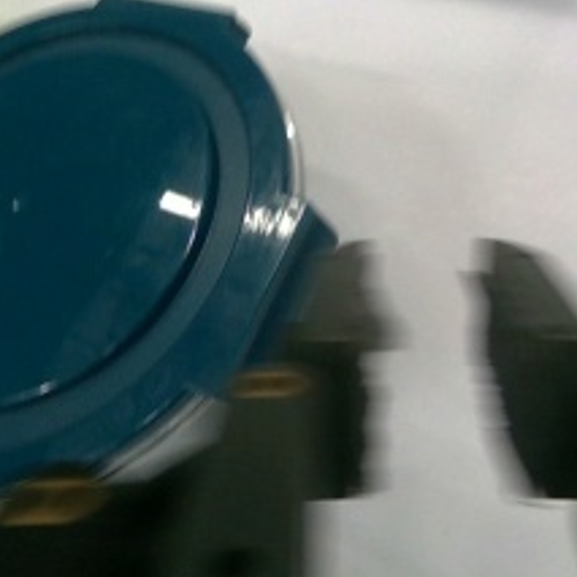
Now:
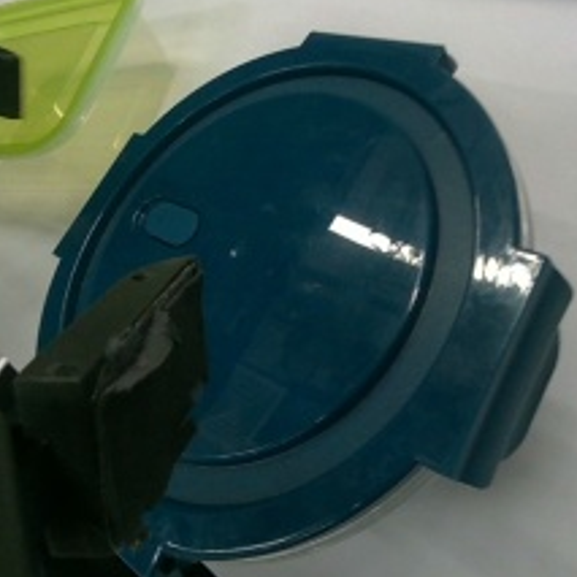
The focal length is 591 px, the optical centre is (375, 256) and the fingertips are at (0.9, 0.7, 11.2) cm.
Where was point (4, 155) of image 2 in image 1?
out of view
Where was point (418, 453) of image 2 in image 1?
[188, 382]
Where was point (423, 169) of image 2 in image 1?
[208, 128]
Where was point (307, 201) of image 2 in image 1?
[92, 157]
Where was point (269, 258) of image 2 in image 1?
[51, 211]
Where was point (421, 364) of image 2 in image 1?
[194, 303]
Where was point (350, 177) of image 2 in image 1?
[136, 134]
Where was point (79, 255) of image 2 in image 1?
out of view
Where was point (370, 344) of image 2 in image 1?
[147, 288]
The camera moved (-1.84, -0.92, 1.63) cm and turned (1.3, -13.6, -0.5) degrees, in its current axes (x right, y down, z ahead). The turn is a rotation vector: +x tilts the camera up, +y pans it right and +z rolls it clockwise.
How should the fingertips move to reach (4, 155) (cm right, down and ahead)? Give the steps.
In image 1: out of view, so can't triangulate
Estimated depth ≈ 27.4 cm
Right of the camera ≈ -17.4 cm
Down from the camera ≈ -4.7 cm
Offset = (right, down, depth) - fingertips = (-17.4, -4.7, 27.4) - (0.9, 0.7, 11.2) = (-18.3, -5.4, 16.2) cm
If I closed now, would that point be between the fingertips? no
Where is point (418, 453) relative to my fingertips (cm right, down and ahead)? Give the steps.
In image 1: (188, 382)
Lens distortion: small
Without the rotation = (188, 382) rotated by (-1.3, 13.6, 0.5) degrees = (332, 389)
Disparity in x = 332 - 418 = -86 px
Pixels from centre = 332 - 375 = -43 px
Depth = (focal length × move right - pixels from centre × move ahead) / disparity = (591 × (-1.84) - (-43) × 1.63) / (-86) = (-1087.44 - (-70.09)) / (-86) = -1017.35 / (-86) = 11.8 cm
Right of the camera = (x - centre x) × depth / focal length = (418 - 375) × 11.8 / 591 = 0.9 cm
Down from the camera = (y - centre y) × depth / focal length = (453 - 256) × 11.8 / 591 = 3.9 cm
Offset = (right, down, depth) - fingertips = (0.9, 3.9, 11.8) - (0.9, 0.7, 11.2) = (0.0, 3.2, 0.6) cm
If I closed now, would that point be between the fingertips? no
